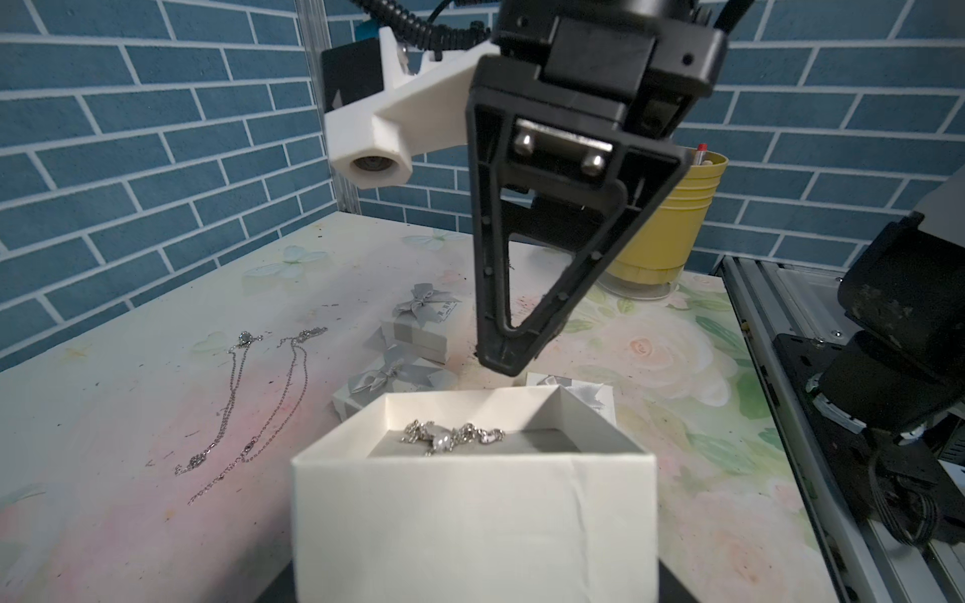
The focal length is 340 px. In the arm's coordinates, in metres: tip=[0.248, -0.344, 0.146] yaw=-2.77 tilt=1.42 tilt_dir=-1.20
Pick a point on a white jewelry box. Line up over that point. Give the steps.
White jewelry box: at (470, 500)
Spot straight below the gripper: below the image
Gap right in the image ≈ -0.001 m
Gap up in the image ≈ -0.019 m (measured in the arm's xy plane; from this camera angle, the point appears above the landing spot)
Image right, in the arm's axes = (cos(yaw), sin(yaw)) = (cos(-2.77), sin(-2.77)) = (-0.932, -0.363)
Image up, in the arm's axes = (-sin(yaw), cos(yaw)) = (0.363, -0.932)
Move = gap right · image right + gap up · image up = -0.001 · (-0.932, -0.363) + (-0.019) · (0.363, -0.932) = (-0.006, 0.018) m
Target = tip + move = (0.248, -0.344) + (-0.006, 0.018) = (0.242, -0.326) m
Length of the move = √((-0.006)² + 0.018²) = 0.019 m
Lined up before moving (within 0.02 m)? 0.019 < 0.02, so yes
